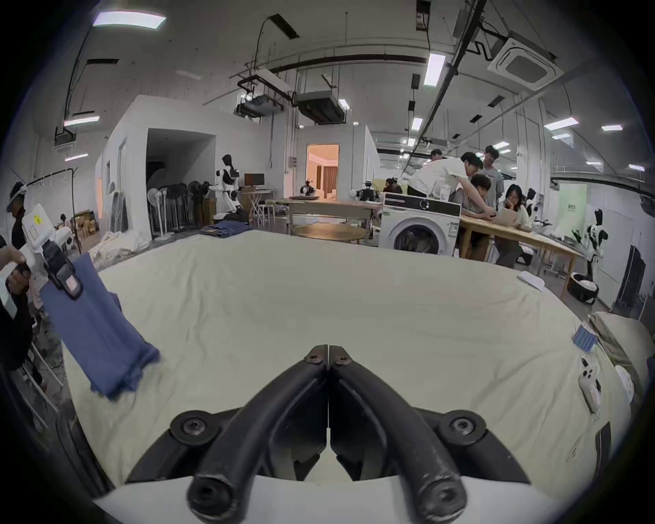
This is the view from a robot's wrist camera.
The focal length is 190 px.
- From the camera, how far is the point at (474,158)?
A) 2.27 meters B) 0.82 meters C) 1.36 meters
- C
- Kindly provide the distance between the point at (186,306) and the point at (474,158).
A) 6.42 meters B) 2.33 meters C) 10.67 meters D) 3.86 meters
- B
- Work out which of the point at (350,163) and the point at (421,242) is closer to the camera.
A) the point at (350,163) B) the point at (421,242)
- B
